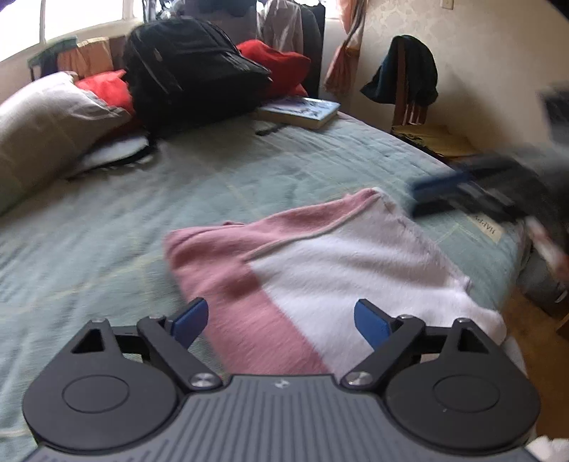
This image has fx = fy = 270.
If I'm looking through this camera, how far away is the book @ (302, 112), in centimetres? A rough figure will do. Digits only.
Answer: 70
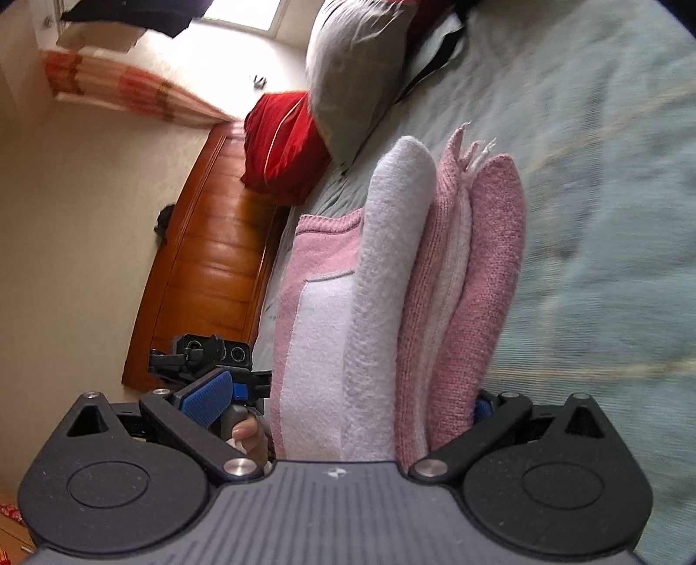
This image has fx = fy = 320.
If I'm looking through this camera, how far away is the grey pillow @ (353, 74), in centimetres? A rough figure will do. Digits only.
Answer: 55
